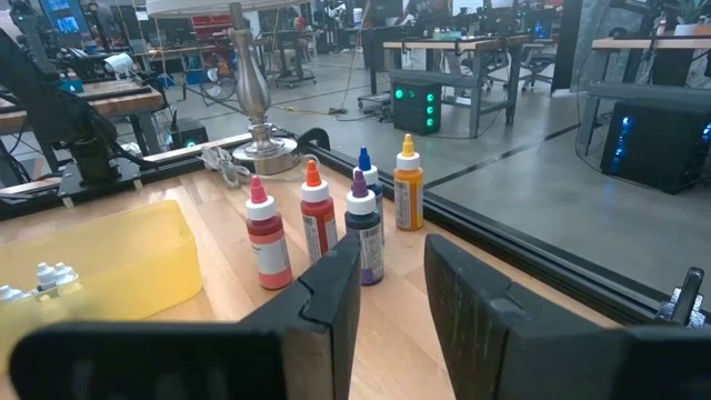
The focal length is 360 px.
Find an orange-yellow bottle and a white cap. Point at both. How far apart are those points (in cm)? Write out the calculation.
Orange-yellow bottle: pixel (408, 171), depth ≈ 42.7 cm
White cap: pixel (361, 205), depth ≈ 33.1 cm
Difference across the image ≈ 6.9 cm
Depth difference = 42.7 - 33.1 = 9.6 cm
Distance = √(difference across the image² + depth difference²) = √(6.9² + 9.6²) = 11.8 cm
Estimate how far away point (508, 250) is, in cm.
38.6
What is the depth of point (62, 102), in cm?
55.9
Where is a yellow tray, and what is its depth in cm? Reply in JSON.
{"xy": [129, 251], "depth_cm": 43.1}
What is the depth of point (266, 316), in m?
0.062
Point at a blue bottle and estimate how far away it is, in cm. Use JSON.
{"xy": [363, 157], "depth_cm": 39.8}
